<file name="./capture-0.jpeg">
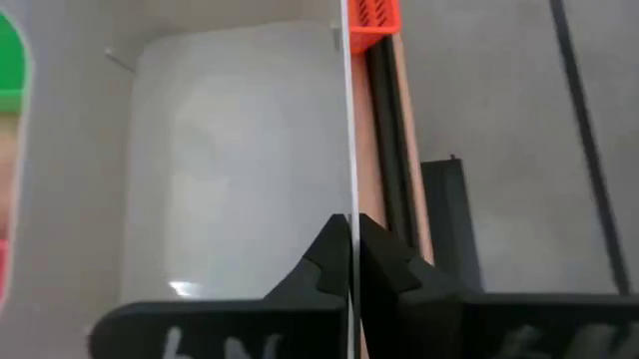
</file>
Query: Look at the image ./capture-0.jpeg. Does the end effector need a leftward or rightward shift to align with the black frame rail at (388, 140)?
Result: right
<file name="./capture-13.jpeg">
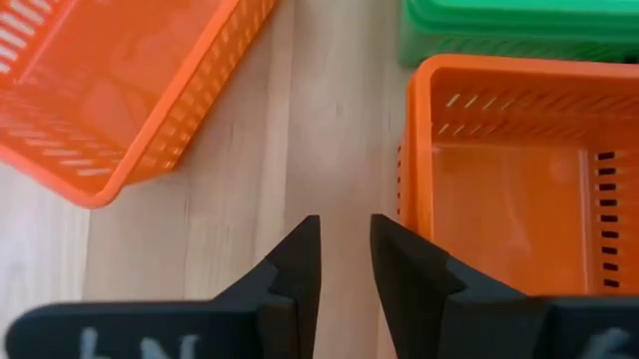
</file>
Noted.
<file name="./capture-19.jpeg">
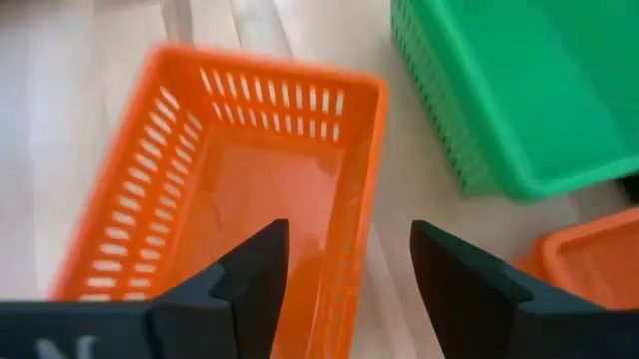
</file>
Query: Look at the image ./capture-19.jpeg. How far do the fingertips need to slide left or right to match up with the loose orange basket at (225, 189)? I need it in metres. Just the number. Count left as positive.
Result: +0.068
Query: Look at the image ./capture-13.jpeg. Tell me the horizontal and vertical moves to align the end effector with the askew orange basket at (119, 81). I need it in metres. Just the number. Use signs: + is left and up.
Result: +0.111, +0.046
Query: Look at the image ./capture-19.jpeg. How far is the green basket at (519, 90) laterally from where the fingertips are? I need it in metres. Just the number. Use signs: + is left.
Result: -0.124
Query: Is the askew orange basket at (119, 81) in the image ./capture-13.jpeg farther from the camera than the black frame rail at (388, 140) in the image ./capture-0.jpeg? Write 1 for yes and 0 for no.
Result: 0
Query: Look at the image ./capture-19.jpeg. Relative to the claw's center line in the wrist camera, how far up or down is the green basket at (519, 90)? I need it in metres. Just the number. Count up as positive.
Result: +0.037
